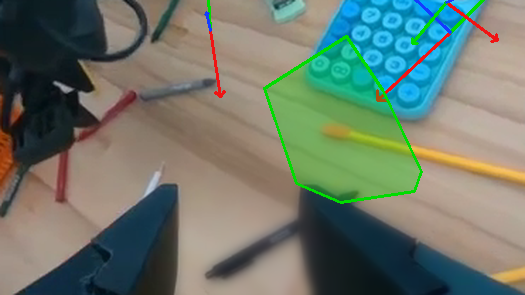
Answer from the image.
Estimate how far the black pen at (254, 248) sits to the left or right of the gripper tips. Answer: Right 35 millimeters
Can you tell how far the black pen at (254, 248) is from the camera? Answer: About 384 millimeters
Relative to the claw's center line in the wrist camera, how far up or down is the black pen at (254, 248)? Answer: Down 177 millimeters
